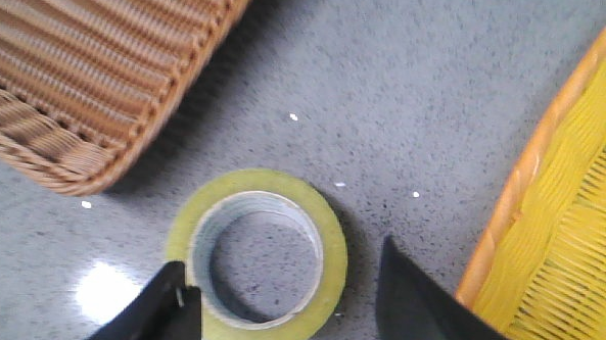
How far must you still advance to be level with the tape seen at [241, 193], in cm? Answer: approx. 19.0 cm
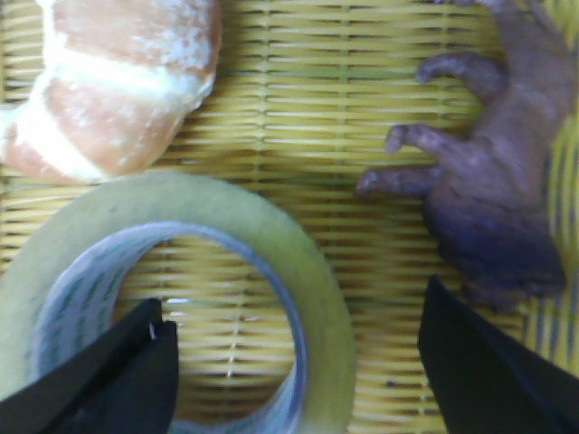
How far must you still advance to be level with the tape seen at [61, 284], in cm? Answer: approx. 1.9 cm
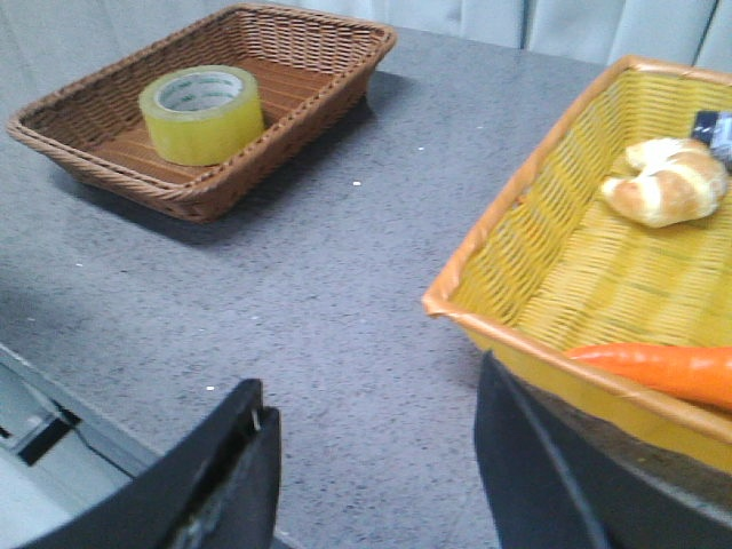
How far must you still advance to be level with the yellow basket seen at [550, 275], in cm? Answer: approx. 28.8 cm
